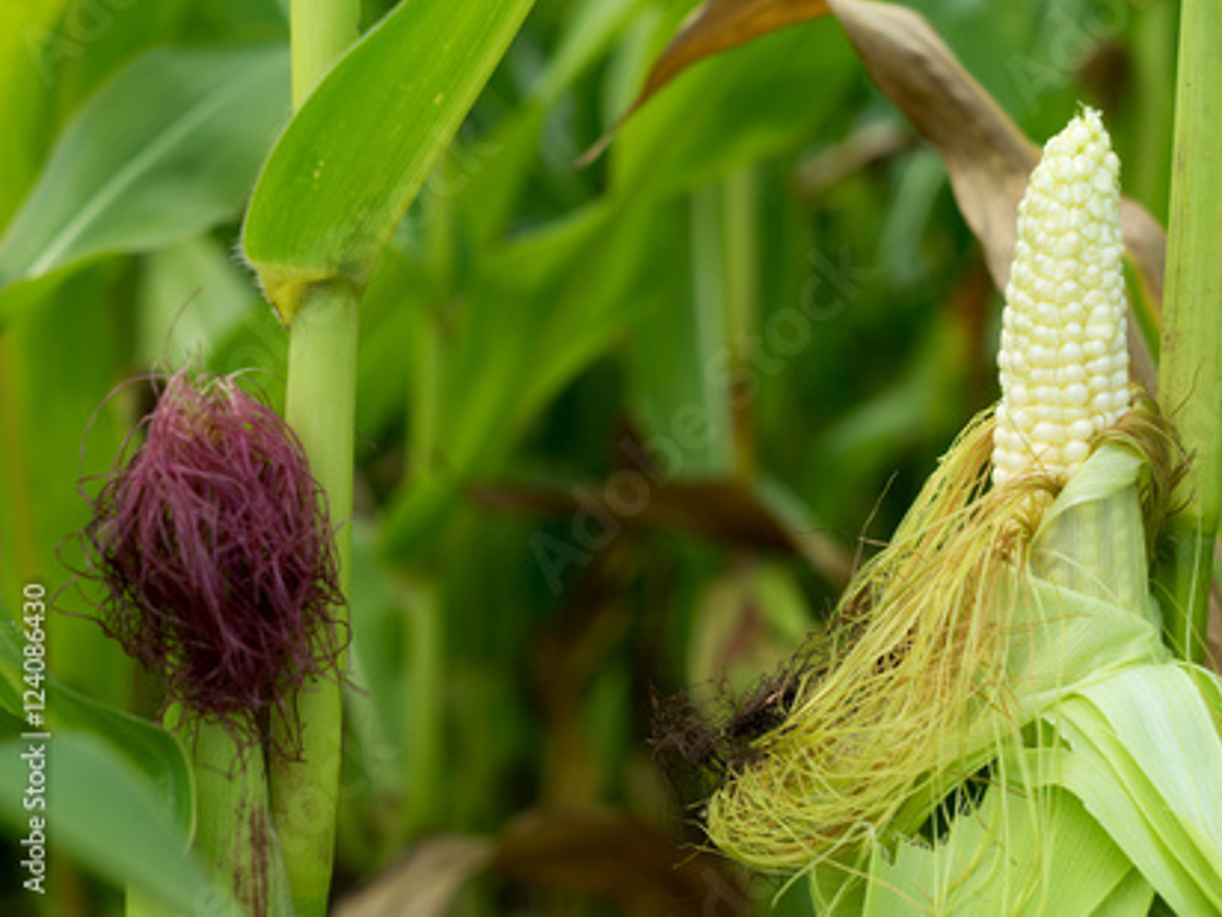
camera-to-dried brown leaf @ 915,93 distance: 0.85 m
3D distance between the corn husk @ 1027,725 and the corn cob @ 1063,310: 0.13 m
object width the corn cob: 0.04 m
